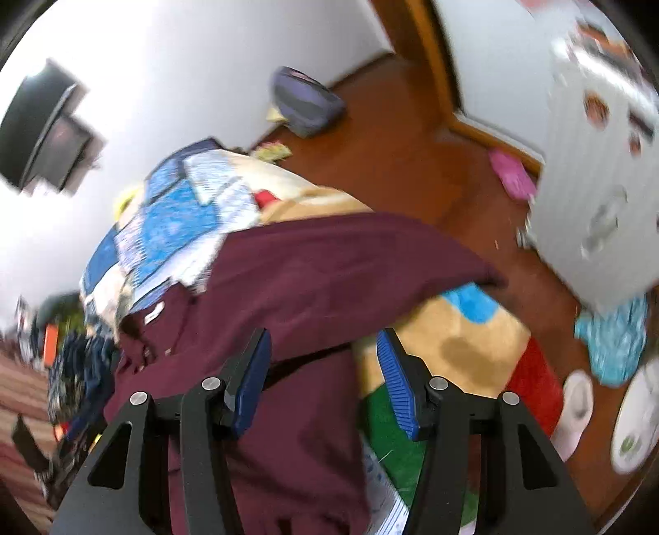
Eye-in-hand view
**How far is pixel (484, 409) from me, looking through this camera, in millimetres? Roughly is fine.**
62 mm

**what depth is pixel (445, 186) at
[millimetres] Roughly is fine.**
785 mm

**Can you see whether pixel (496, 361) or pixel (330, 98) is farther from the camera?**
pixel (330, 98)

